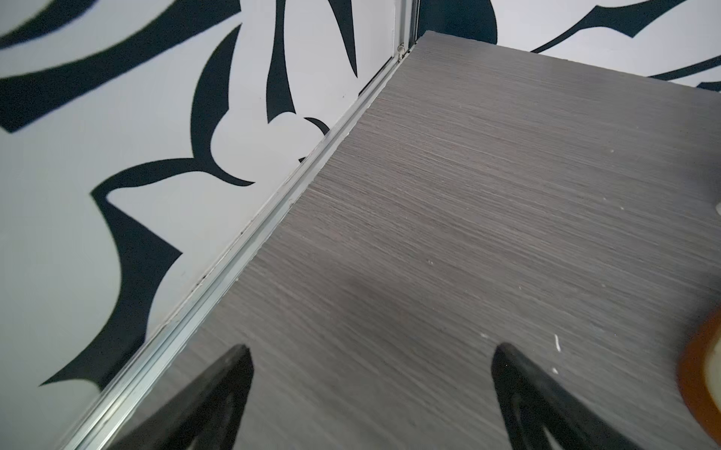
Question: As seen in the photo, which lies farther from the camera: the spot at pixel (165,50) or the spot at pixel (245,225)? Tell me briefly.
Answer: It's the spot at pixel (245,225).

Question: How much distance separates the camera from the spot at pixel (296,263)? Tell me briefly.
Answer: Roughly 225 millimeters from the viewpoint.

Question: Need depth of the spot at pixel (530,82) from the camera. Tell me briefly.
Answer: The spot at pixel (530,82) sits about 352 millimeters away.

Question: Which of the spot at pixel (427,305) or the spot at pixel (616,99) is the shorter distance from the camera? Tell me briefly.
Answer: Pretty sure it's the spot at pixel (427,305).

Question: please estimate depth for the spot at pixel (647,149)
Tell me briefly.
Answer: The depth is 274 millimeters.

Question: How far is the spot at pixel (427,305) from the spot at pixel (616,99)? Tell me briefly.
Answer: About 364 millimeters apart.

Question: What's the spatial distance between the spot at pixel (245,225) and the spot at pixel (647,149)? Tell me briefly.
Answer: 458 millimeters or so.

